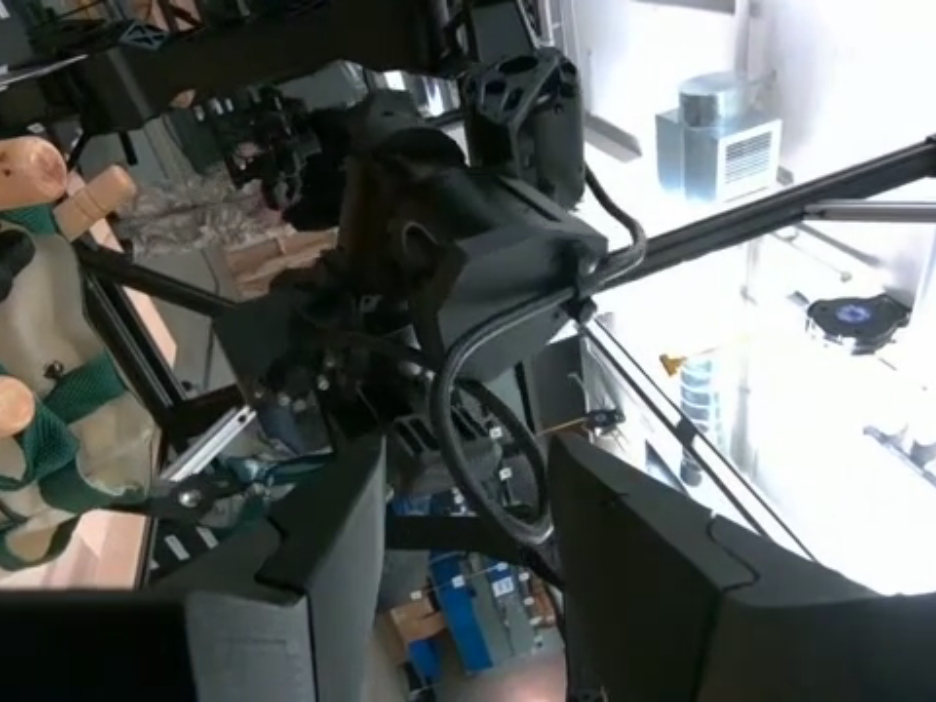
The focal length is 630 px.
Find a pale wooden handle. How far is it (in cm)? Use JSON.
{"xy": [108, 192], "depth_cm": 32.4}
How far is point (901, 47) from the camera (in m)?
2.044
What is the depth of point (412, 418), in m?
0.289
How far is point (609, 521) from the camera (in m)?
0.079
